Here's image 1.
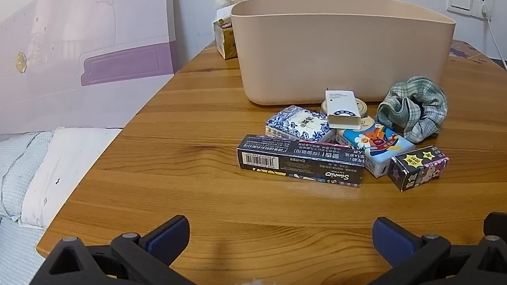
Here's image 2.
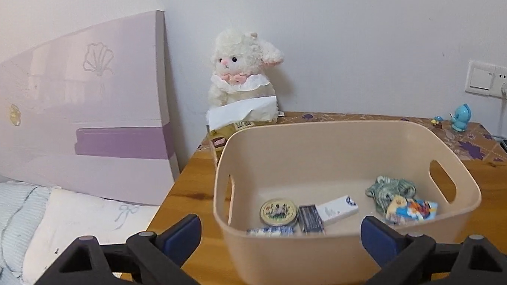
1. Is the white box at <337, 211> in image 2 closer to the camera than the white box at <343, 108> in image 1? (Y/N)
N
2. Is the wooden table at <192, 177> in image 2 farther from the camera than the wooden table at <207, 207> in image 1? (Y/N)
Y
